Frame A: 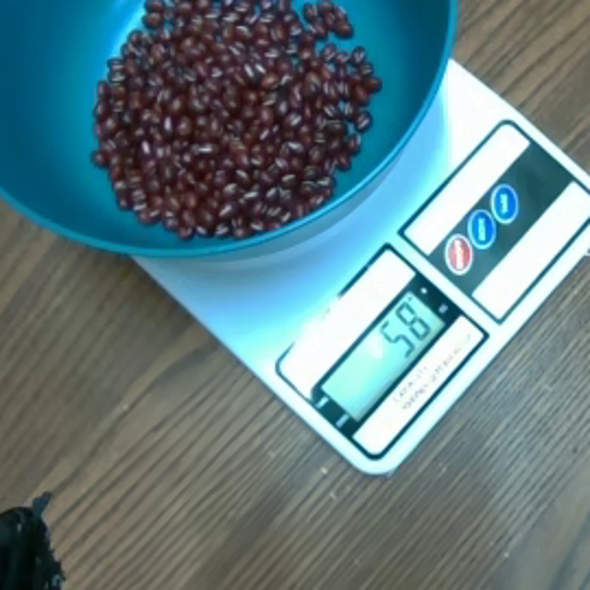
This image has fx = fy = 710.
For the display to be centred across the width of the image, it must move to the left.
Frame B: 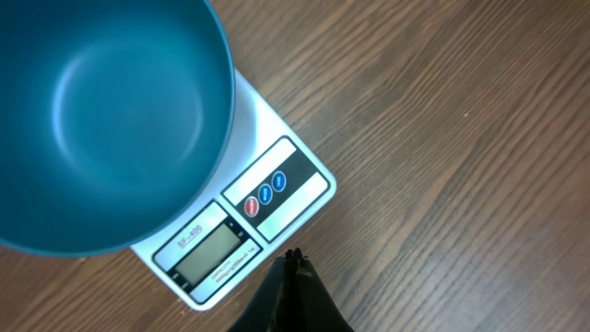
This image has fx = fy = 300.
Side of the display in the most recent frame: left.
